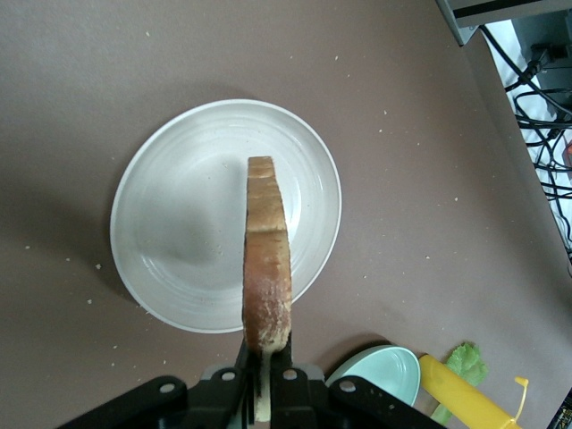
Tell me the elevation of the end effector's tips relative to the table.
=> The tips are 156 mm up.
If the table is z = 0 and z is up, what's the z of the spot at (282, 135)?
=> It's 16 mm up.
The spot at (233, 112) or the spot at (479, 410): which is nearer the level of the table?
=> The spot at (233, 112) is lower.
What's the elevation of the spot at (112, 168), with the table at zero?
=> It's 0 mm up.
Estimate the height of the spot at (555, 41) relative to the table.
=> Its height is 20 mm.
